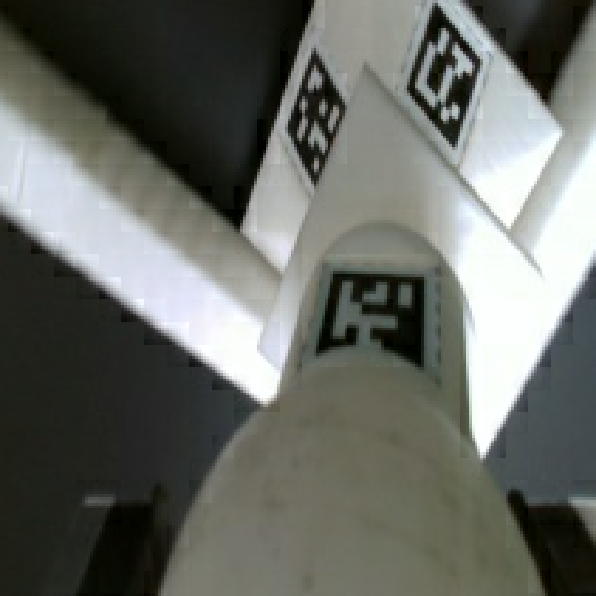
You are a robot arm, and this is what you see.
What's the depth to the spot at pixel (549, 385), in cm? 21.3 cm.
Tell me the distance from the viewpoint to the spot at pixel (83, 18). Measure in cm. 17.1 cm.
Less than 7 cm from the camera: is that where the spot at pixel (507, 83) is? No.
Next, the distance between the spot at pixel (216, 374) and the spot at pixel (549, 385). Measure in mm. 160 mm.
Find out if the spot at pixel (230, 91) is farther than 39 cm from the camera No.
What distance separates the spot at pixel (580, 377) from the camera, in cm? 21.1 cm.
